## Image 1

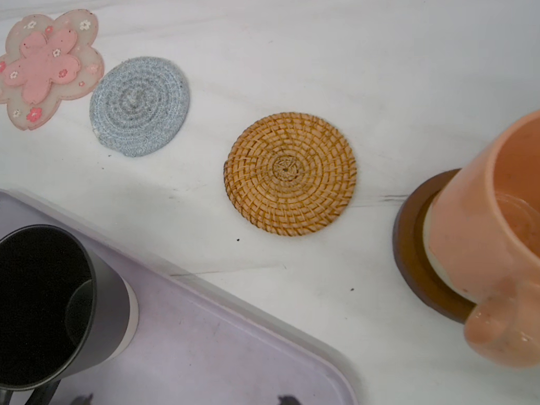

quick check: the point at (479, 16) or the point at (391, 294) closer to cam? The point at (391, 294)
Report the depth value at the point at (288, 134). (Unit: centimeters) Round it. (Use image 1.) 33cm
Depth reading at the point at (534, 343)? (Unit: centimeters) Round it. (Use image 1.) 19cm
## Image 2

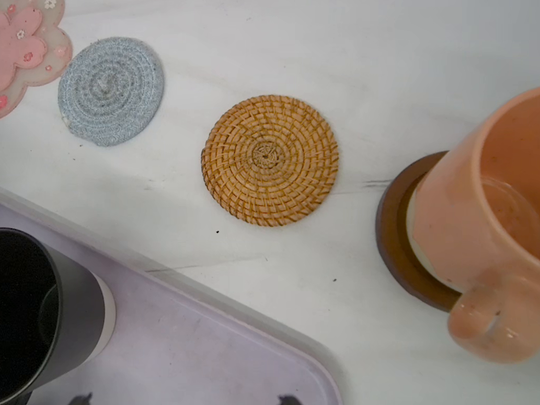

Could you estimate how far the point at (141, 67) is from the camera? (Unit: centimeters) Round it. 32cm
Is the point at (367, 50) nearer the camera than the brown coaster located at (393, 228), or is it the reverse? The brown coaster located at (393, 228)
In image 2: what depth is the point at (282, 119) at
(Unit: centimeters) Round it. 31cm
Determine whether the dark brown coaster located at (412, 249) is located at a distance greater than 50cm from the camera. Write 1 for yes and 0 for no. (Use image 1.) 0
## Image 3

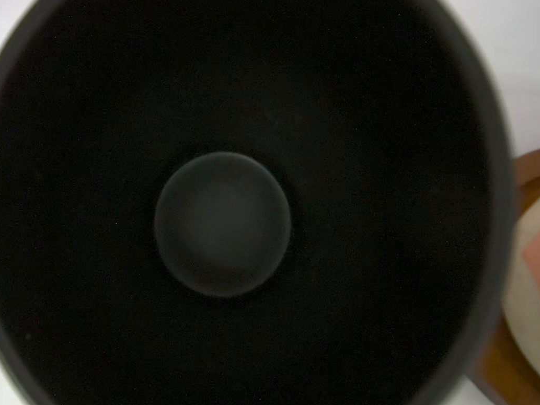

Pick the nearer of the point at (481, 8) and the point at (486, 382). The point at (486, 382)
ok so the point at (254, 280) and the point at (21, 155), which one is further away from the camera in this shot The point at (254, 280)
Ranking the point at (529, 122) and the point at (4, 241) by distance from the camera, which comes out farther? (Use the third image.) The point at (529, 122)
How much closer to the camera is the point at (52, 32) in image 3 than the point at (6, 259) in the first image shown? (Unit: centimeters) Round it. 13cm
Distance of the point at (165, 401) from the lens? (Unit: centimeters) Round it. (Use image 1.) 25cm
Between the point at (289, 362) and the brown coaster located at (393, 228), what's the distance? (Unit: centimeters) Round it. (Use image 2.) 12cm
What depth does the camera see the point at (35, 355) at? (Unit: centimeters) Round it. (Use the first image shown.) 21cm
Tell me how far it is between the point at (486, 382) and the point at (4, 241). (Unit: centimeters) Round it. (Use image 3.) 17cm
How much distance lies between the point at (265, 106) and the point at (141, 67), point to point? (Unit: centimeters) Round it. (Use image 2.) 12cm
